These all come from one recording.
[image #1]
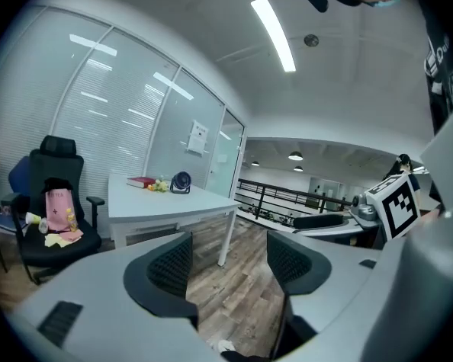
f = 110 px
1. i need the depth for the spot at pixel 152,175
Approximately 4.4 ft.
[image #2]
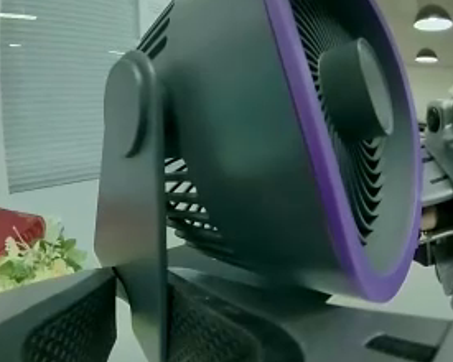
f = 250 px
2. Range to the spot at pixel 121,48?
2.6 ft from the camera.
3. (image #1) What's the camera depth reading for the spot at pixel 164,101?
The spot at pixel 164,101 sits about 4.0 ft away.
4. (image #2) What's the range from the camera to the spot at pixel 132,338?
I'd say 0.9 ft.
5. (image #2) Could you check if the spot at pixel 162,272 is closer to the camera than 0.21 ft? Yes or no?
No.
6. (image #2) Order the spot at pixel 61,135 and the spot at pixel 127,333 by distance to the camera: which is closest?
The spot at pixel 127,333 is in front.
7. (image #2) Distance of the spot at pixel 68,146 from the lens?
Approximately 2.3 ft.
